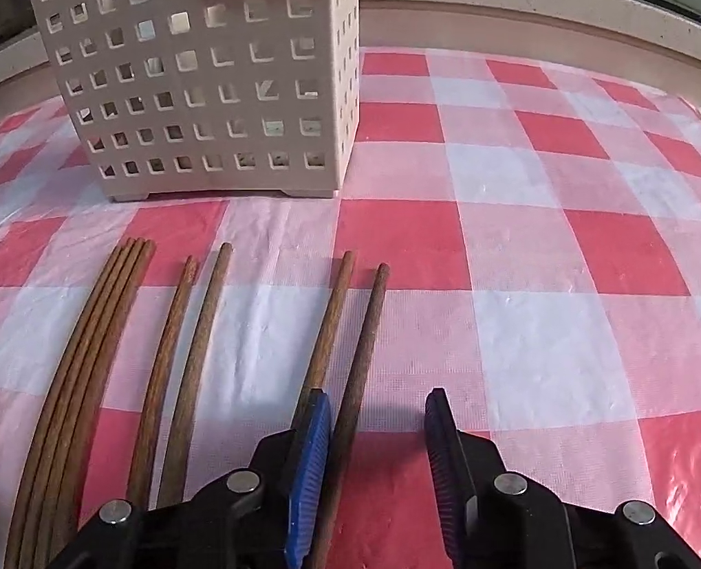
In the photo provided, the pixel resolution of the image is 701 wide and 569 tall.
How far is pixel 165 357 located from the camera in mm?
144

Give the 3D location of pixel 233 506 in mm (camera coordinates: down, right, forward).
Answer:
(40, -22, 68)

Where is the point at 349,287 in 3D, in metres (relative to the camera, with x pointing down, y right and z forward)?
(0.001, -0.001, 0.166)

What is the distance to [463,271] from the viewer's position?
0.554 ft

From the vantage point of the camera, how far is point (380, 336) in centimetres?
15.0

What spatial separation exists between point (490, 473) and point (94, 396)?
0.137 metres

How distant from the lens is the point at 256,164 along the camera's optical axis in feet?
0.627

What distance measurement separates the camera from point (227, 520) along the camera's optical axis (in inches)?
2.52

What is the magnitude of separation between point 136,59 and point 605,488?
0.800ft

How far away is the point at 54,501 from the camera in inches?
4.16

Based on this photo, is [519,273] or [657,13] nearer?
[519,273]

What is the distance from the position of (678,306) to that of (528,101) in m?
0.202

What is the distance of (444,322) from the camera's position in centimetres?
15.2

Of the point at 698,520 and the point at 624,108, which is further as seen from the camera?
the point at 624,108

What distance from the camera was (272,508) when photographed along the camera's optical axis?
69 mm

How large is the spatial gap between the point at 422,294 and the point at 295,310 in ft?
0.160

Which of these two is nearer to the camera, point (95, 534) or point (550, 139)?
point (95, 534)
